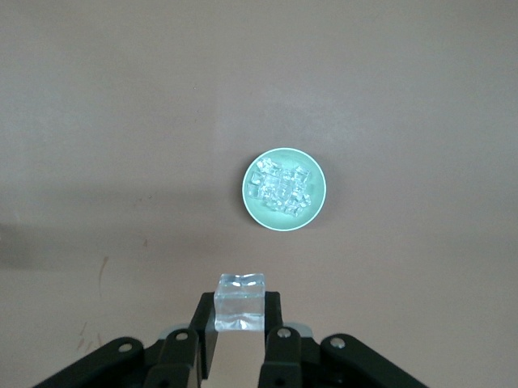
Question: How broad is the ice cube?
(A) 2.3 centimeters
(B) 4.3 centimeters
Answer: (A)

